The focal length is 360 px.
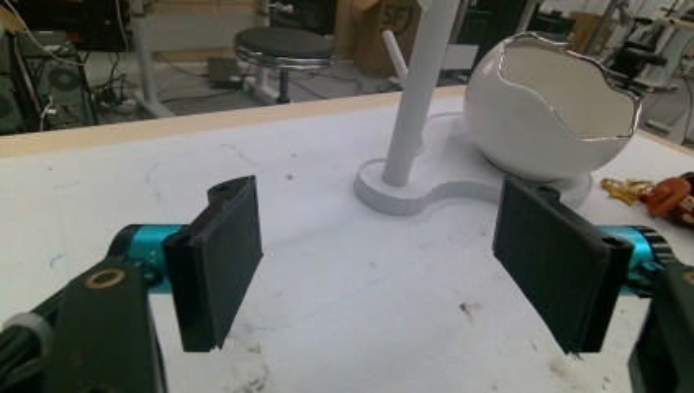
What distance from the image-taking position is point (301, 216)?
242 mm

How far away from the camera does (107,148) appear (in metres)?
0.272

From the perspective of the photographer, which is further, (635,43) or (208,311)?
(635,43)

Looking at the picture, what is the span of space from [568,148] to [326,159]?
0.188 metres

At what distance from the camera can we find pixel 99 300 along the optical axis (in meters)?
0.058

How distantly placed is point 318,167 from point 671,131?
11.475ft

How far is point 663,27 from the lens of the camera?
318.0 cm

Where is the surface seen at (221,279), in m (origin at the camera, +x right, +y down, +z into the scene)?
(-0.028, 0.018, 0.078)

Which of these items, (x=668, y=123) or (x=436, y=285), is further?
(x=668, y=123)

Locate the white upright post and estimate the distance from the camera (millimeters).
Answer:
(418,90), 230 millimeters

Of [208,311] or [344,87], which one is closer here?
[208,311]

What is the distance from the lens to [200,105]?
5.815ft

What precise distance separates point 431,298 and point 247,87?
2.032m

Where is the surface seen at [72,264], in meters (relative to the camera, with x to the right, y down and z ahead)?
(-0.143, 0.035, 0.183)

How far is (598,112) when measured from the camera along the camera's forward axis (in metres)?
0.316

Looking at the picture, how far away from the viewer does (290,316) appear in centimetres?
17.9

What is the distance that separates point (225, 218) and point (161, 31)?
213.6 centimetres

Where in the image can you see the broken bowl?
(552,105)

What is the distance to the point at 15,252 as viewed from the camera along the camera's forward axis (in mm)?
183
